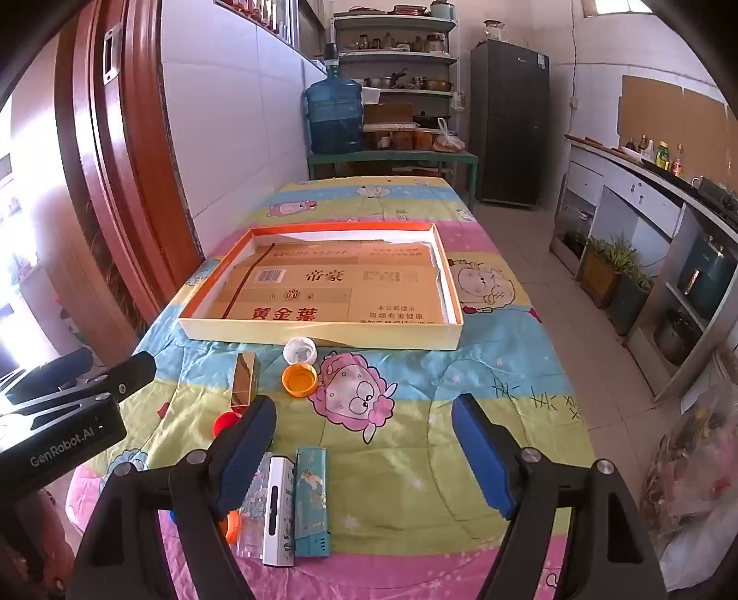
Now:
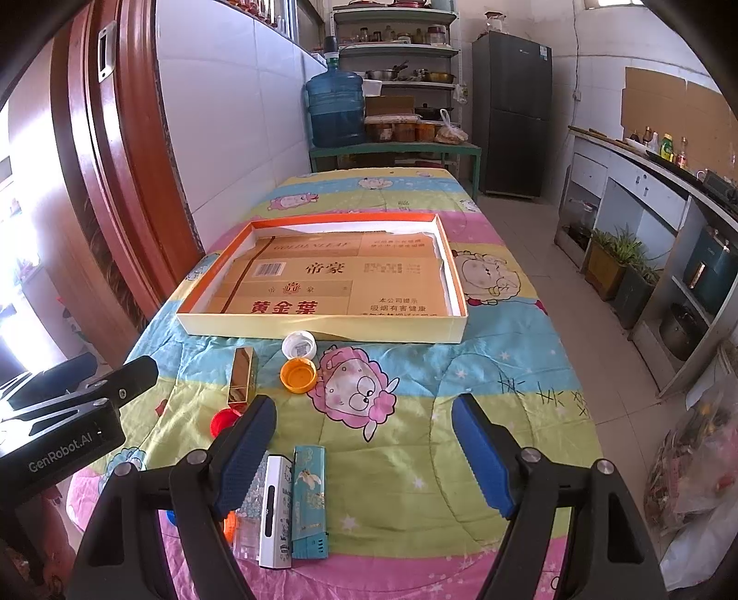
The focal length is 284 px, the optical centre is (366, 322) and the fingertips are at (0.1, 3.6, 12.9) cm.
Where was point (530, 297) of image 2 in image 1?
[524, 304]
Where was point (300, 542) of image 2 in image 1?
[303, 540]
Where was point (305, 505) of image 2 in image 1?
[307, 505]
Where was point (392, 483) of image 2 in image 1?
[392, 484]
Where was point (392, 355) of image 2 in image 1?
[391, 361]
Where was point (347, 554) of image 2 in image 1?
[348, 552]
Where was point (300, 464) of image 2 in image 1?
[303, 465]
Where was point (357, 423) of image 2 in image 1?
[356, 426]
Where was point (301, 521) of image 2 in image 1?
[304, 520]
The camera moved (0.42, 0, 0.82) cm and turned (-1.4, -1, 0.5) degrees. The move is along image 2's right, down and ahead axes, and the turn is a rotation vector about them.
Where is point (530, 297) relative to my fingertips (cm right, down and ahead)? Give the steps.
Same point in image 1: (524, 304)
Lens distortion: too large to triangulate
Estimated depth: about 29.8 cm
Right of the camera: about 19.6 cm
Down from the camera: about -3.0 cm
Offset = (right, down, depth) - fingertips = (19.6, -3.0, 29.8) - (0.1, 3.6, 12.9) = (19.5, -6.6, 16.9) cm
Would the fingertips close on that exact spot? no
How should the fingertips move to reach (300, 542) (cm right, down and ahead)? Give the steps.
Same point in image 1: (303, 540)
Lens distortion: large, but it has little effect on this depth
With the camera's turn undone = (303, 540) rotated by (1.4, 1, -0.5) degrees = (311, 529)
Parallax in y = 529 - 542 = -13 px
Pixels from centre = 529 - 322 = 207 px
Depth = (focal length * move down - pixels from centre * move ahead) / parallax = (284 * 0 - 207 * 0.82) / (-13) = (0 - 169.74) / (-13) = -169.74 / (-13) = 13.1 cm
Right of the camera: about -4.0 cm
Down from the camera: about 13.4 cm
Offset = (right, down, depth) - fingertips = (-4.0, 13.4, 13.1) - (0.1, 3.6, 12.9) = (-4.1, 9.8, 0.2) cm
Would the fingertips close on that exact spot? no
